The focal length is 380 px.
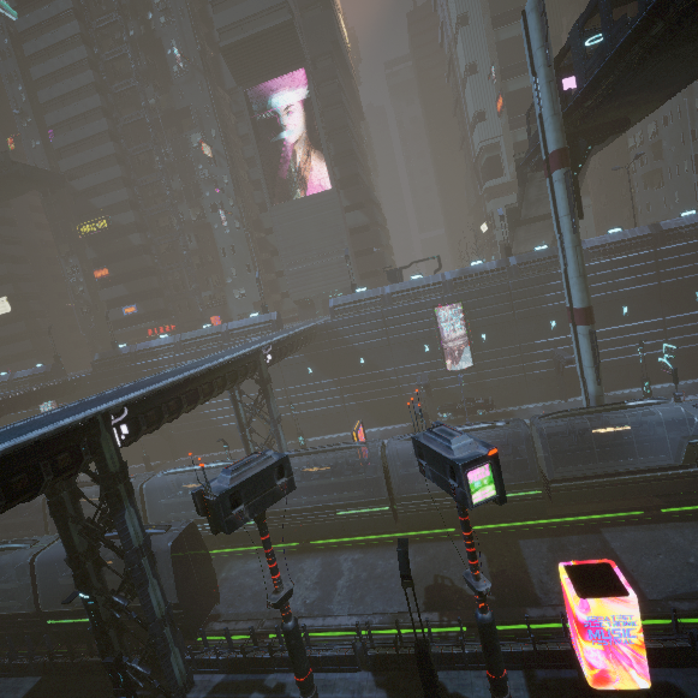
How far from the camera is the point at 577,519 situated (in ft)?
69.8

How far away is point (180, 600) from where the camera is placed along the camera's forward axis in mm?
17985

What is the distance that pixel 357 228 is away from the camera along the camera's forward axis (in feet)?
168

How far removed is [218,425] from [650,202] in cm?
6432

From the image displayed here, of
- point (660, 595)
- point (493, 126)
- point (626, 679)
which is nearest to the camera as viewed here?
point (626, 679)

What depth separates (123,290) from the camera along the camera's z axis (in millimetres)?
54153

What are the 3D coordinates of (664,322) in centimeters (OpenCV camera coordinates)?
(2774, -234, 3327)

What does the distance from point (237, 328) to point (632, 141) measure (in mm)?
58569

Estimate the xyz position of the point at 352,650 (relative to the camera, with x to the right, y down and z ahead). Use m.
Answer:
(0.16, 11.65, 15.09)

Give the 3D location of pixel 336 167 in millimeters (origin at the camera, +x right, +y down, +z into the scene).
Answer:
(-1523, -23735, 49828)

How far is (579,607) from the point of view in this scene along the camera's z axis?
614 inches

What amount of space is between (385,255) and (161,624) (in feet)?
146

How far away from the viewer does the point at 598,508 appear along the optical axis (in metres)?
20.9

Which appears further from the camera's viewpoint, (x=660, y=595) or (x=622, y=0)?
(x=622, y=0)

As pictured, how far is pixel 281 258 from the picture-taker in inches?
1983

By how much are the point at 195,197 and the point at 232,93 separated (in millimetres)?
14650

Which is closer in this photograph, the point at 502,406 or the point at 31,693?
the point at 31,693

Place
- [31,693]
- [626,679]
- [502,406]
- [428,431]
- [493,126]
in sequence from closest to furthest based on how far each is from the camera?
[428,431], [626,679], [31,693], [502,406], [493,126]

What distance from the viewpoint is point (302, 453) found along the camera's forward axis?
24026mm

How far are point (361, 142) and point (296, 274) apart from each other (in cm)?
3108

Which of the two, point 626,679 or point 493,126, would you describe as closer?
point 626,679

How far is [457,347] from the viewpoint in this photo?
35854 millimetres

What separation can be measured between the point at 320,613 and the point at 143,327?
47.4 metres
